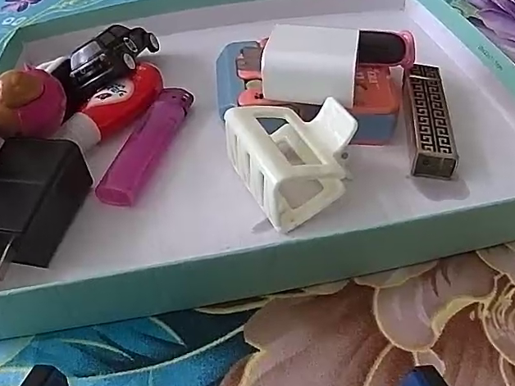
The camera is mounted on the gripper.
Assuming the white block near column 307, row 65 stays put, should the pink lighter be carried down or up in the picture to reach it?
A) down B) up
B)

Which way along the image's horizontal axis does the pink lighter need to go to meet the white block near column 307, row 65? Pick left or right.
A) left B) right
B)

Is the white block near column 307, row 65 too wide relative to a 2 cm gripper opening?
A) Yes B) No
A)

